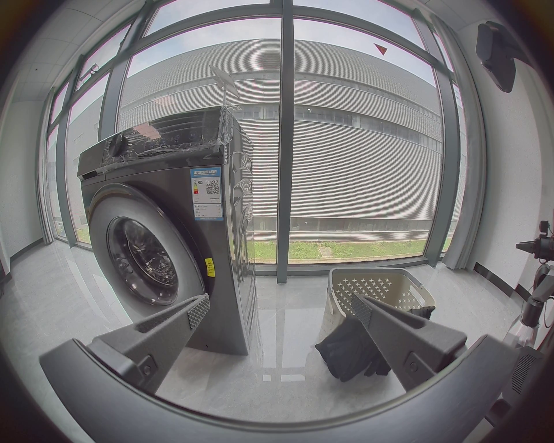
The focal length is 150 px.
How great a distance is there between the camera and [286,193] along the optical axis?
80.6 cm

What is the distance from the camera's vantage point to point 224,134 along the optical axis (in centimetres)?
26.5

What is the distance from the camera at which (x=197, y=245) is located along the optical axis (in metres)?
0.326

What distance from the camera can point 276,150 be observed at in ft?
2.830

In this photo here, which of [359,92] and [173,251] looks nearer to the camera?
[173,251]

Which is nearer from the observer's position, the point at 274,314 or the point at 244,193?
the point at 244,193

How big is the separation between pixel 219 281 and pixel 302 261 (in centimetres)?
85.0

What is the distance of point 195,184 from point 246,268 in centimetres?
35.0

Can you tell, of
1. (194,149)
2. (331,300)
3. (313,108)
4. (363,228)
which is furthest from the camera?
(363,228)

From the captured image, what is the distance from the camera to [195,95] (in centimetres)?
74.4

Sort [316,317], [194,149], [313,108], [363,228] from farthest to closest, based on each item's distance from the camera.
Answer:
[363,228], [313,108], [316,317], [194,149]

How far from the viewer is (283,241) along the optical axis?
0.892 metres

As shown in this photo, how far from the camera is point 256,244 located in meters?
1.056

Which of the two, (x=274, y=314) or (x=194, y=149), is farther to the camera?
(x=274, y=314)

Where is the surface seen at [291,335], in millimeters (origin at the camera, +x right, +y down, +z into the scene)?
(73, 545, 604)

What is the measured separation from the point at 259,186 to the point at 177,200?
26.40 inches

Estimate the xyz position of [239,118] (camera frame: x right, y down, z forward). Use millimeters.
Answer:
(-229, -642, 804)

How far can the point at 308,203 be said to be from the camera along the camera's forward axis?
0.984 metres

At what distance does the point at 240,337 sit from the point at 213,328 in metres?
0.101

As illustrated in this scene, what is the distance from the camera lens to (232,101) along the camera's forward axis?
774 mm

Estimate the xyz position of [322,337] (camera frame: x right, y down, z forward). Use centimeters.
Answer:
(20.1, 50.9, 53.6)

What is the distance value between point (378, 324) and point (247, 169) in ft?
1.768

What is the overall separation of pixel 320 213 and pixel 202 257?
33.00 inches
